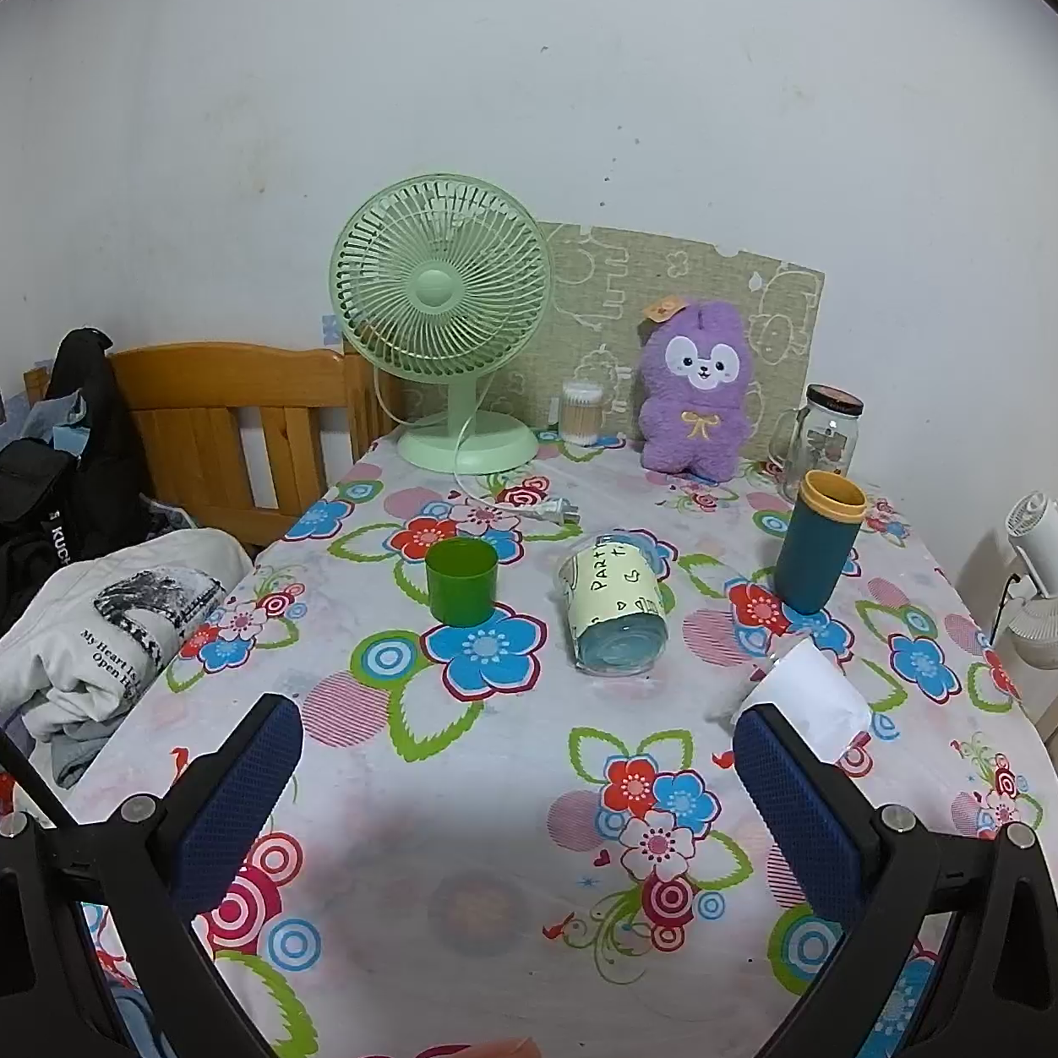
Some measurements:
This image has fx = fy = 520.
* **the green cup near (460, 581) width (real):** 48 mm
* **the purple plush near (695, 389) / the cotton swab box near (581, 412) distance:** 155 mm
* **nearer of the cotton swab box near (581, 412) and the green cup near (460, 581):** The green cup
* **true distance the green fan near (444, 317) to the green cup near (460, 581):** 262 mm
